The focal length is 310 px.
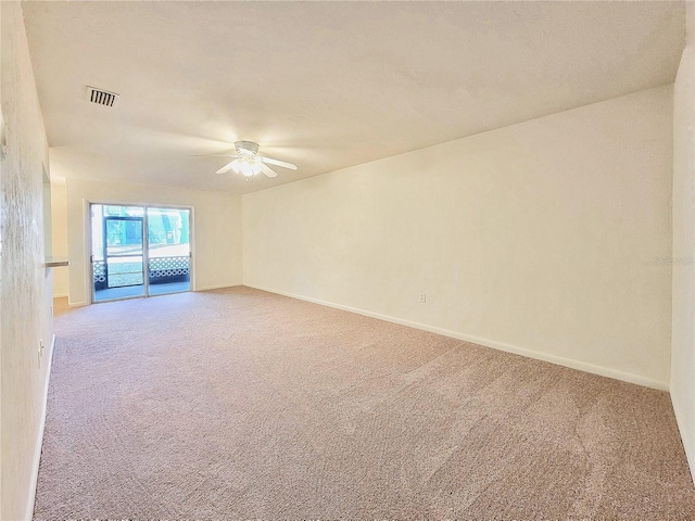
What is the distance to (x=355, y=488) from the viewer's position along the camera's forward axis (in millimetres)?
1495

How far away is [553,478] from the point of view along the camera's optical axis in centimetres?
157

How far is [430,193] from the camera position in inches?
152

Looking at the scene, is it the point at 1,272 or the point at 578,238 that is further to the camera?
the point at 578,238

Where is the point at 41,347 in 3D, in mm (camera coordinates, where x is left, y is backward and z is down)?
(2287, -2301, 654)

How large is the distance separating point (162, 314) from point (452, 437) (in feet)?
15.4

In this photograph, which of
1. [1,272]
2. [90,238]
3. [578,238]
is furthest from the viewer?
[90,238]

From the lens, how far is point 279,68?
6.79 ft

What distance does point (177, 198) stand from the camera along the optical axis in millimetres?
6598

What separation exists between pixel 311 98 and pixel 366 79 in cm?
51

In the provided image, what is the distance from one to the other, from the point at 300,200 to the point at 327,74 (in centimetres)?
386

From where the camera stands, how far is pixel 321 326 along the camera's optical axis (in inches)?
166

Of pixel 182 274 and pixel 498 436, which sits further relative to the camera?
pixel 182 274

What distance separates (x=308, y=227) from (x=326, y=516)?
479cm

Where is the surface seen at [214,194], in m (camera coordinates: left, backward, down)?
(3.10, -7.17, -1.53)

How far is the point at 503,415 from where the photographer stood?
6.95ft

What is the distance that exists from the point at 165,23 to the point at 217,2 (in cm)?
37

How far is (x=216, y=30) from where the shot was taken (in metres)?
1.70

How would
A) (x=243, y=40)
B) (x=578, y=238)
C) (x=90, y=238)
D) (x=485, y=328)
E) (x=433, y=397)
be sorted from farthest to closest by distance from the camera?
(x=90, y=238), (x=485, y=328), (x=578, y=238), (x=433, y=397), (x=243, y=40)

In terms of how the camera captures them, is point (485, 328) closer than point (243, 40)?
No

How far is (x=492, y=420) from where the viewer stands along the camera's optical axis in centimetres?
205

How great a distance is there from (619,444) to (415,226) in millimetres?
2807

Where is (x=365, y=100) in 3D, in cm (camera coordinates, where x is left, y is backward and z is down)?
(-15, -254, -132)
